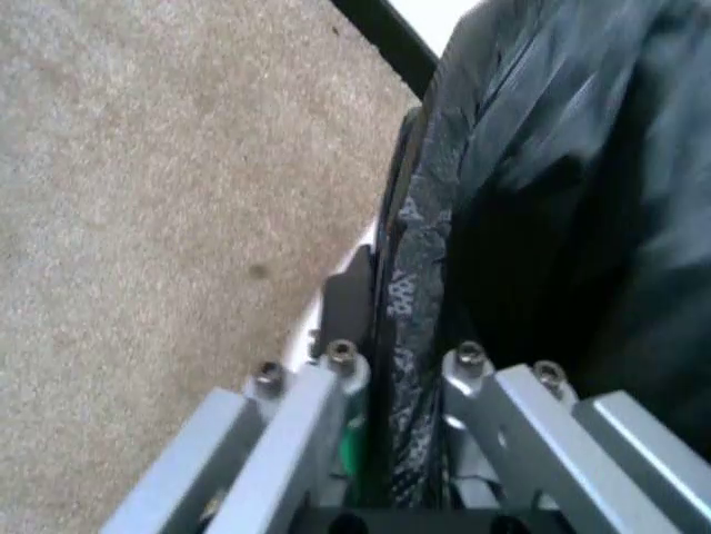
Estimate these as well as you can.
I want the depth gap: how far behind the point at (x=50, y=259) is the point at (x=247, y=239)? Roughly 8.6 cm.
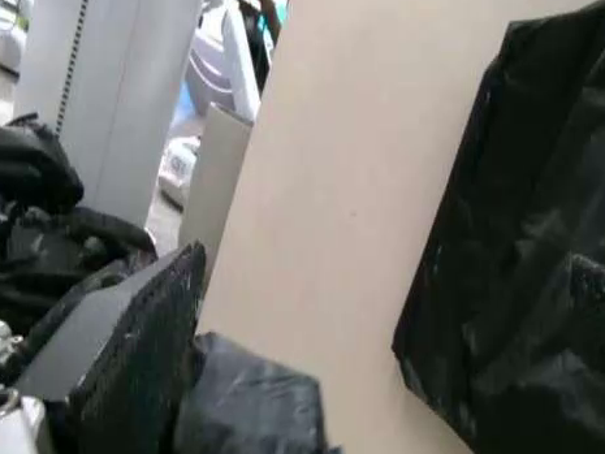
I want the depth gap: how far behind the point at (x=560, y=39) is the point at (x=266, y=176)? Roughly 35.2 cm.
